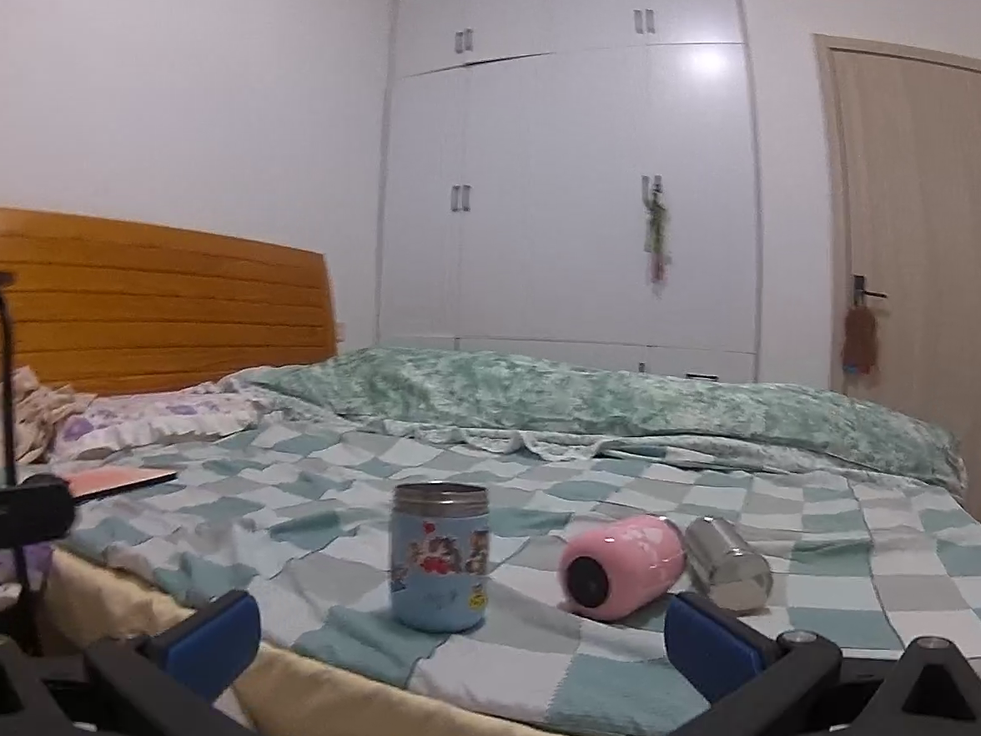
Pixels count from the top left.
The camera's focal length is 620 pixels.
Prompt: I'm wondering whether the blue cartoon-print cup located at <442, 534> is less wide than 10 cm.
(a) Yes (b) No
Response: (a)

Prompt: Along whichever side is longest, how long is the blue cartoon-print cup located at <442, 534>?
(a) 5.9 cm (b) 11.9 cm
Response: (b)

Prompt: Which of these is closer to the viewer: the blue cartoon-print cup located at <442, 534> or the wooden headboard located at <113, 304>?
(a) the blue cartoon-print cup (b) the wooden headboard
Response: (a)

